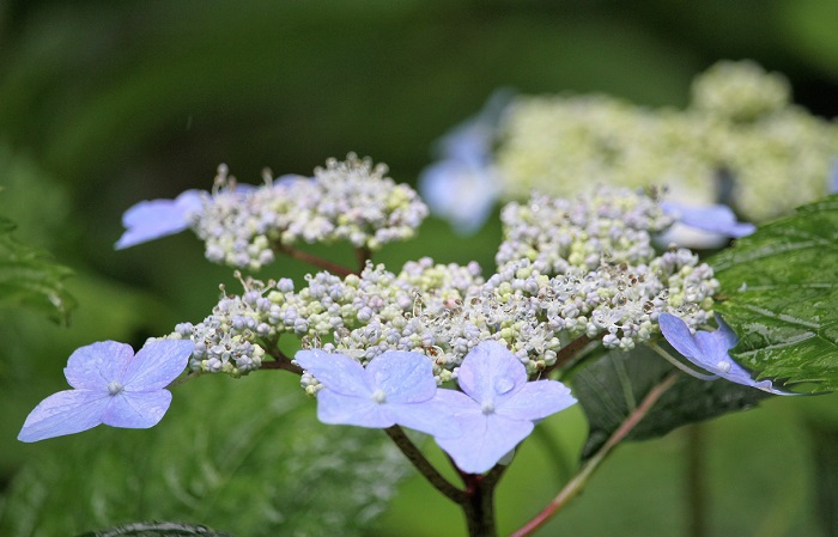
What depth does the camera see the purple petal @ x=710, y=351 at? Answer in mm. No need to be exact. Leave out the unit. Answer: 240
Guess how far the petal with blue tint @ x=65, y=414 is from the lens. Answer in mm. No need to be exact. Leave out the unit. Answer: 222
Relative to the camera, is the background leaf @ x=635, y=383 nearer than the pale blue sterile floret @ x=110, y=389? Reply YES or NO. Answer: NO
